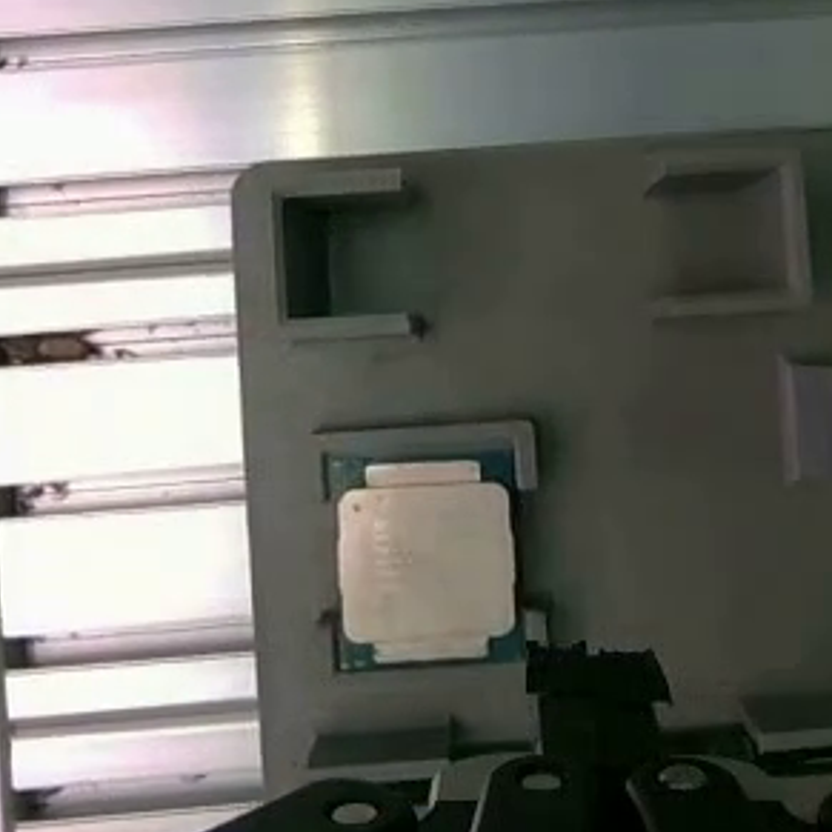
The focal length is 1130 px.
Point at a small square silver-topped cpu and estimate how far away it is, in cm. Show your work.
Position in the image: (427, 530)
Edge pixels: (420, 463), (431, 657)
Size in pixels = √((431 - 420)² + (657 - 463)²) = 194 px
Actual size ≈ 4.8 cm
Depth = focal length · actual size / size in pixels = 1130 · 4.8 / 194 = 28.0 cm
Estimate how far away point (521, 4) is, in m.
0.31
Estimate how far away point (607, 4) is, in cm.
31.0
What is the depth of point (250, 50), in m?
0.30
